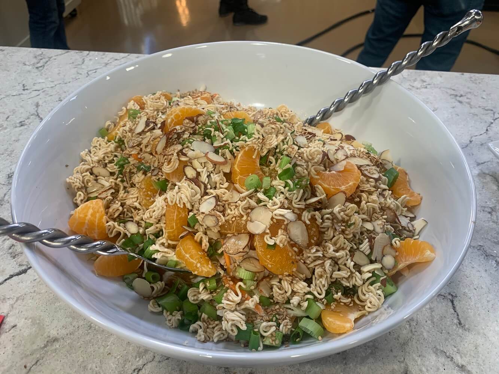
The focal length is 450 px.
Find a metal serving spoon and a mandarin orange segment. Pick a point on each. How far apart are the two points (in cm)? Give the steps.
Metal serving spoon: pixel (398, 66), depth: about 42.6 cm
Mandarin orange segment: pixel (276, 254), depth: about 32.2 cm
Difference in the image plane: about 20.5 cm
Depth difference = 42.6 - 32.2 = 10.4 cm
Straight-line distance = sqrt(difference in the image plane^2 + depth difference^2) = sqrt(20.5^2 + 10.4^2) = 23.0 cm
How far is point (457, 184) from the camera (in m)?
0.34
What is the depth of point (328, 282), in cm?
32.3
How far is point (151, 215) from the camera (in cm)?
34.9
